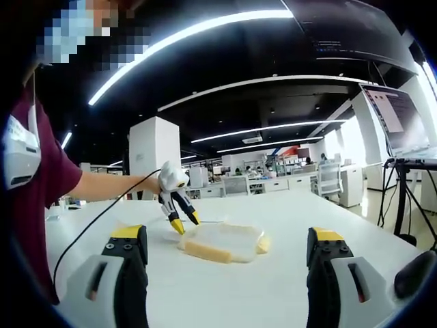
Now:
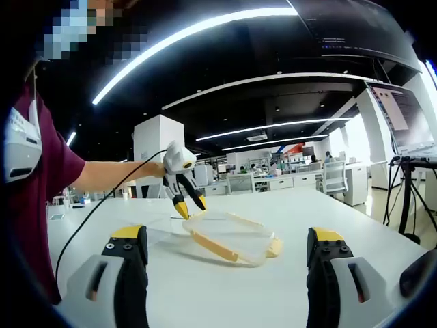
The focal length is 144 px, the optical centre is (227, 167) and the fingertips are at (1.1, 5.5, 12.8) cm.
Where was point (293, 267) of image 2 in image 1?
[288, 269]
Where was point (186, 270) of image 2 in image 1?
[183, 272]
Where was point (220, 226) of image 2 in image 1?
[216, 229]
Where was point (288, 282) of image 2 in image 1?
[284, 284]
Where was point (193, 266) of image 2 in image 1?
[190, 267]
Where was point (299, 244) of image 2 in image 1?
[298, 245]
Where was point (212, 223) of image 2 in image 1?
[207, 225]
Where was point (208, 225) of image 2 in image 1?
[204, 228]
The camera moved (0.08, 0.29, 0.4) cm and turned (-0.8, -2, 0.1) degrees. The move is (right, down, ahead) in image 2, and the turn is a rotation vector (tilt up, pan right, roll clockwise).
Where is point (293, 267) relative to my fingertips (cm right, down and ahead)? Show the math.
In image 1: (288, 269)
Lens distortion: too large to triangulate
Depth by eye ~ 17.8 cm
Right of the camera ~ 11.1 cm
Down from the camera ~ 16.8 cm
Offset = (right, down, depth) - fingertips = (11.1, 16.8, 17.8) - (1.1, 5.5, 12.8) = (10.0, 11.3, 5.0) cm
Is that point where the fingertips would close? no
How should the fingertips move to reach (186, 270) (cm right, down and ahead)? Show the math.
In image 1: (183, 272)
Lens distortion: too large to triangulate
Depth by eye ~ 20.8 cm
Right of the camera ~ -7.5 cm
Down from the camera ~ 19.2 cm
Offset = (right, down, depth) - fingertips = (-7.5, 19.2, 20.8) - (1.1, 5.5, 12.8) = (-8.6, 13.7, 8.0) cm
Is that point where the fingertips would close? no
